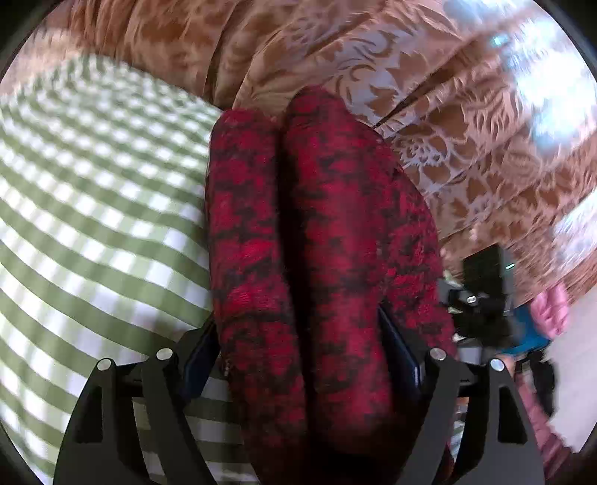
Operator: Roughly how much farther back than the spot at pixel 161,323 is the spot at pixel 377,106 (centimetres)?
Robot: 15.3 cm
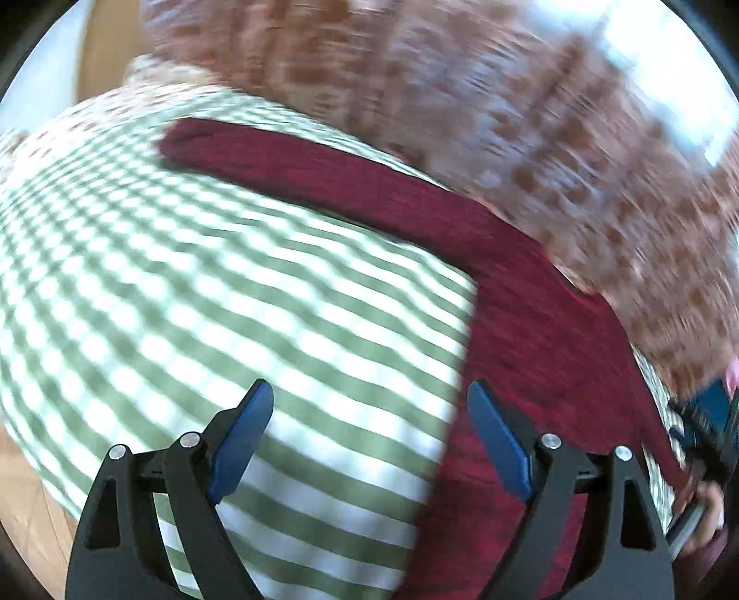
Operator: Roughly how much farther back than the spot at pixel 153,387 is the spot at pixel 178,157 (centimetres)?
Robot: 10.8 cm
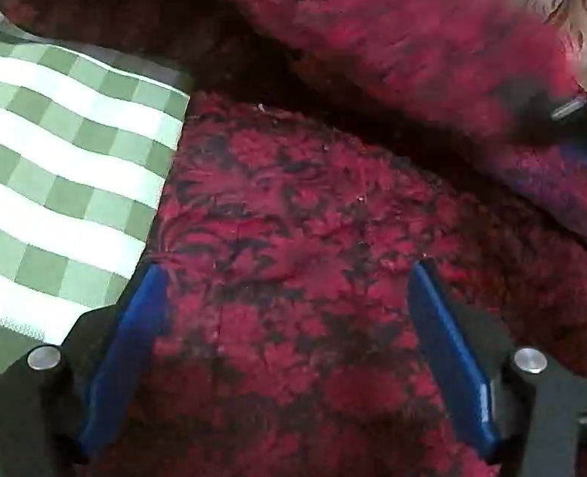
Operator: Roughly how much farther back than the spot at pixel 478,389 is the spot at pixel 414,243 (centimetres)?
Robot: 11.1 cm
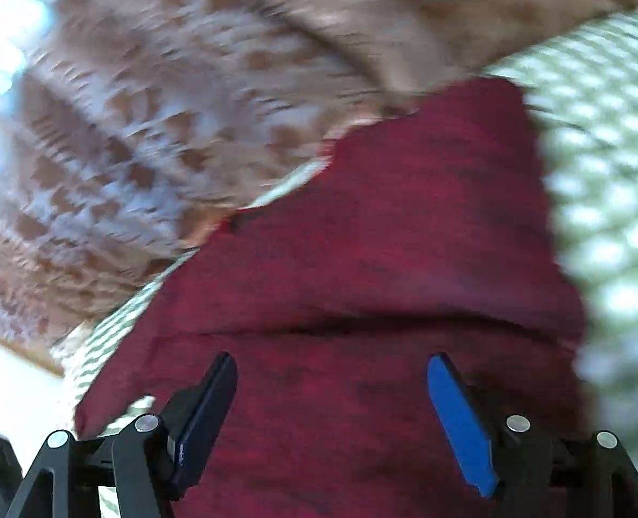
Operator: Roughly how much farther back than the spot at pixel 108,463 is the spot at pixel 96,83 (centimetres)?
Robot: 21.7 cm
